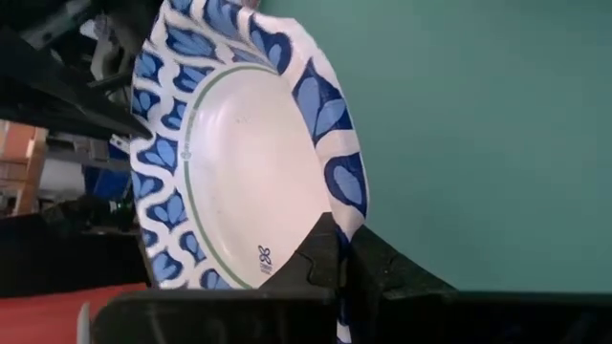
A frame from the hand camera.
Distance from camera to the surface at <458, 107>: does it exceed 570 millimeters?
No.

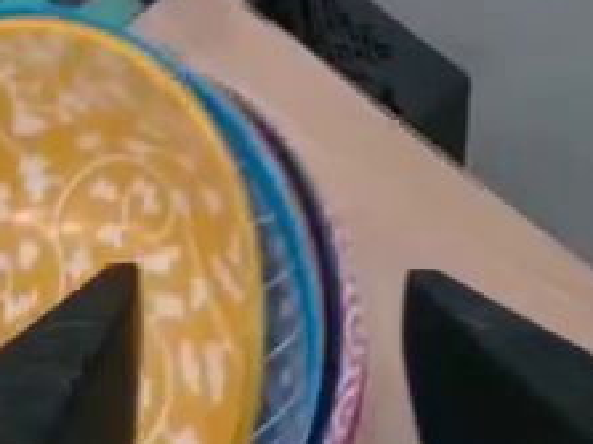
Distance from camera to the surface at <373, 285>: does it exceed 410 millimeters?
No.

